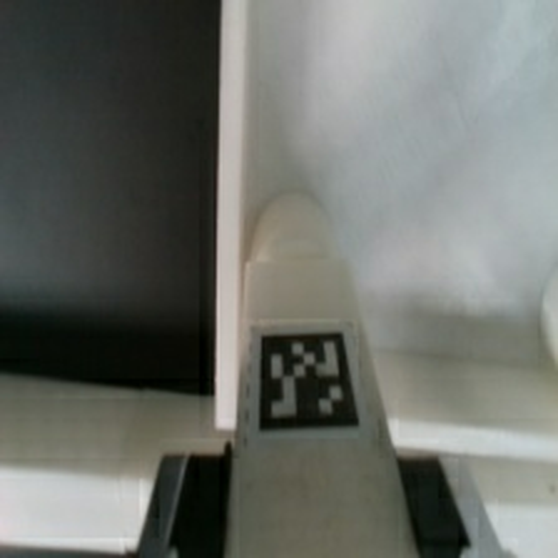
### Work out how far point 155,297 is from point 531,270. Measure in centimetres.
around 14.8 cm

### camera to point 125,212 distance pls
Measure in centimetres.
around 14.7 cm

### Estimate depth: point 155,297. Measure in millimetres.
around 155 mm

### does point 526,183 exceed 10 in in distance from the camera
no

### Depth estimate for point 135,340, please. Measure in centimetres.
around 16.0 cm

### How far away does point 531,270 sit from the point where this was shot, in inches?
around 6.1 in

